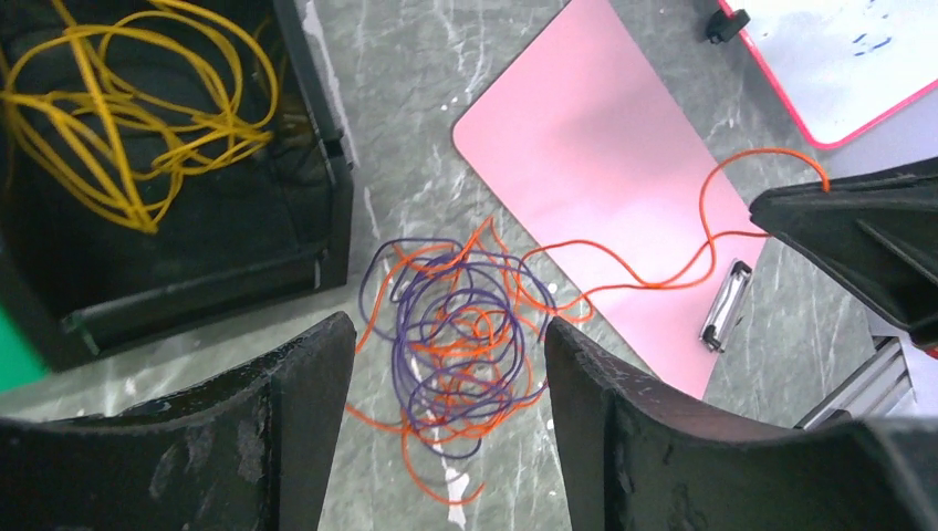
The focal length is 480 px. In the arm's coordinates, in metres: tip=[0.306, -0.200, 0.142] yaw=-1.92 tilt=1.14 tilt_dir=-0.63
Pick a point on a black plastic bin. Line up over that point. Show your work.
Black plastic bin: at (246, 249)
Going straight down, the gripper lands at: (333, 334)
Offset right in the image ≈ -0.048 m
Offset up in the image ≈ 0.042 m
Image right, in the arm's axes = (cos(yaw), sin(yaw)) = (cos(-1.92), sin(-1.92)) = (-0.342, -0.940)
Image up, in the arm's axes = (-sin(yaw), cos(yaw)) = (0.940, -0.342)
Move = offset right × image right + offset up × image up = -0.048 × (-0.342, -0.940) + 0.042 × (0.940, -0.342) = (0.056, 0.031) m
New position = tip + move = (0.306, -0.200) + (0.056, 0.031) = (0.362, -0.169) m
Distance to move = √(0.056² + 0.031²) = 0.064 m
Lined up to begin with (within 0.02 m)? 0.064 ≥ 0.02, so no
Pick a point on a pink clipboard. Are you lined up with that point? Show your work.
Pink clipboard: at (577, 141)
Going straight down, the gripper lands at: (333, 334)
Offset right in the image ≈ 0.179 m
Offset up in the image ≈ 0.152 m
Image right, in the arm's axes = (cos(yaw), sin(yaw)) = (cos(-1.92), sin(-1.92)) = (-0.342, -0.940)
Image up, in the arm's axes = (-sin(yaw), cos(yaw)) = (0.940, -0.342)
Move = offset right × image right + offset up × image up = 0.179 × (-0.342, -0.940) + 0.152 × (0.940, -0.342) = (0.082, -0.220) m
New position = tip + move = (0.306, -0.200) + (0.082, -0.220) = (0.388, -0.420) m
Distance to move = √(0.082² + (-0.220)²) = 0.235 m
Lined up (within 0.02 m)? 0.235 ≥ 0.02, so no
